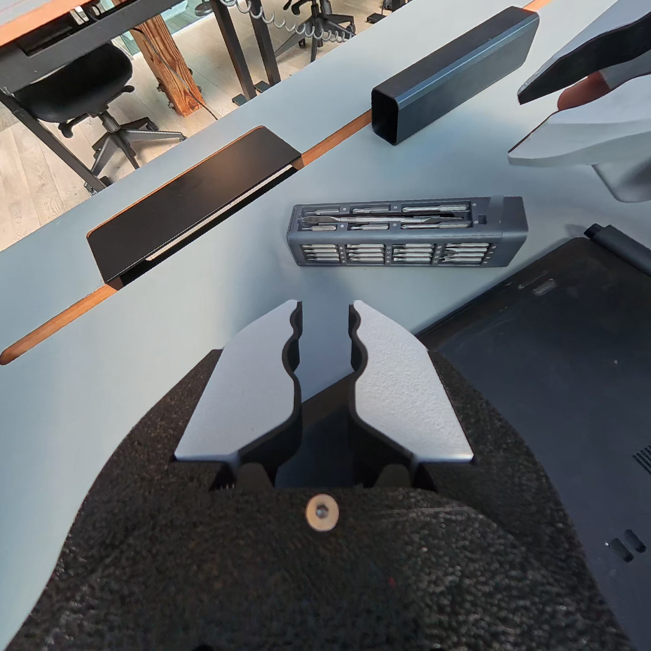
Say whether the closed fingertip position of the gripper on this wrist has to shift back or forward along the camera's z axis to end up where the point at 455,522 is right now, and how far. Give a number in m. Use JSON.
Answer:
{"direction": "back", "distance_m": 0.095}

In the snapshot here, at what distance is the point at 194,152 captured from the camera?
35.7cm

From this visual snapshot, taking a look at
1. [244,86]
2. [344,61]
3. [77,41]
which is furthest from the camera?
[244,86]

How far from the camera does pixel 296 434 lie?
7.5 cm

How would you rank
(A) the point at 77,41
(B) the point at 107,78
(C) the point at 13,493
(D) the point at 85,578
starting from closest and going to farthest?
(D) the point at 85,578
(C) the point at 13,493
(A) the point at 77,41
(B) the point at 107,78

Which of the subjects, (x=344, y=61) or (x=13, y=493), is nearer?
(x=13, y=493)

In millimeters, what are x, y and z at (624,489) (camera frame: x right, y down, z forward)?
(151, 83, 138)

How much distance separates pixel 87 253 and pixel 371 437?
1.271 ft

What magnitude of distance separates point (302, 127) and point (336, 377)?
0.315 metres

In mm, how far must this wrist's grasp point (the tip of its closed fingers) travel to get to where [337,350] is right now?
74

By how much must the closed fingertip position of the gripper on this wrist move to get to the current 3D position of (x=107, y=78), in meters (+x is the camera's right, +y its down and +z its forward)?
(-1.027, -1.155, 1.144)

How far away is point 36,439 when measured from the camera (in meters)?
0.223

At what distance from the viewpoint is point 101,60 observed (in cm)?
128.9

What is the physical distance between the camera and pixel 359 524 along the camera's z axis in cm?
4.7

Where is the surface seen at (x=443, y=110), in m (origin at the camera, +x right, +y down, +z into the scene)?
(0.126, -0.230, 0.292)

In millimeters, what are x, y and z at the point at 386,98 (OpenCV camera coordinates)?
(59, -220, 264)

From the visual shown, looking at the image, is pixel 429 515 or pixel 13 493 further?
pixel 13 493

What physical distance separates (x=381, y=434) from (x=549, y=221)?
10.14 inches

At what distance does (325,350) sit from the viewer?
21.2 cm

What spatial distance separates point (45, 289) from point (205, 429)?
363mm

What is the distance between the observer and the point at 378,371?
85mm

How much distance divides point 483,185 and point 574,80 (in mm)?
120

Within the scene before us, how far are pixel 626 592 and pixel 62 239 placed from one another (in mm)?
545

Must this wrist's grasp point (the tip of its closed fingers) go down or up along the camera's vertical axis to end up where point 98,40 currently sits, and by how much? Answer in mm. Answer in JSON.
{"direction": "up", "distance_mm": 1025}

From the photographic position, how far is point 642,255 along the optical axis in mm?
185

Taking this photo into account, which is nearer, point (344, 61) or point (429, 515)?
point (429, 515)

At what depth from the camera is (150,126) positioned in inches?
72.18
